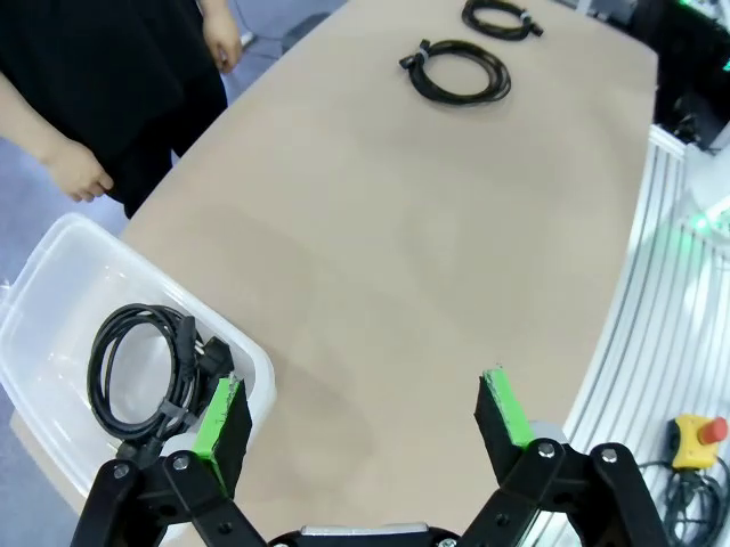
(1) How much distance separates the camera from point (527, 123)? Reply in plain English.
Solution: Point (527, 123) appears at a camera distance of 53.9 centimetres.
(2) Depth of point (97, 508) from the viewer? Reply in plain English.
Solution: In camera coordinates, point (97, 508) has a depth of 7.1 centimetres.
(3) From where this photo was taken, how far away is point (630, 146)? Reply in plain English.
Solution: The camera is separated from point (630, 146) by 52.2 centimetres.
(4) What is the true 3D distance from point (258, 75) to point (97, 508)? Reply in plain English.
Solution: Between point (258, 75) and point (97, 508), the distance is 208.7 centimetres.
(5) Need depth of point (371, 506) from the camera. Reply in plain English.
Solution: In camera coordinates, point (371, 506) has a depth of 37.0 centimetres.
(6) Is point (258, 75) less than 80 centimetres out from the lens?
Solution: No.
